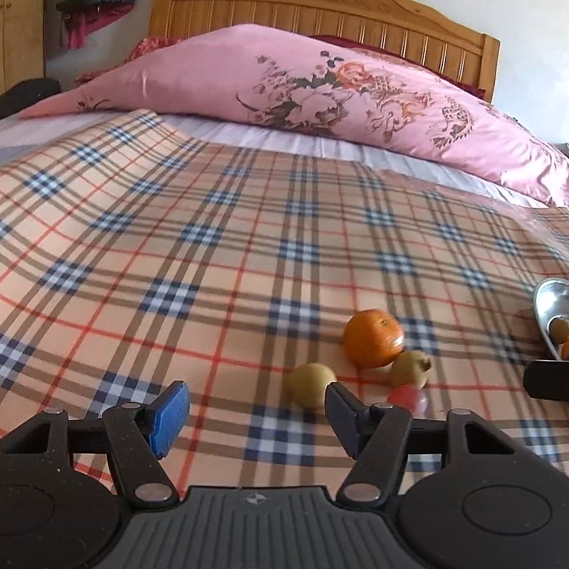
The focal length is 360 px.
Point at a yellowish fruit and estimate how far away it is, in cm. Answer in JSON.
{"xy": [307, 383], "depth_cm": 20.8}
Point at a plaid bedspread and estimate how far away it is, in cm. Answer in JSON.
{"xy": [137, 255], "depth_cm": 31.1}
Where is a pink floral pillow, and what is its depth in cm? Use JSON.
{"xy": [246, 74], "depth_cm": 66.2}
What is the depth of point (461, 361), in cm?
25.0
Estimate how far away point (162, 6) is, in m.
1.42
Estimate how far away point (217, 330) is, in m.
0.26
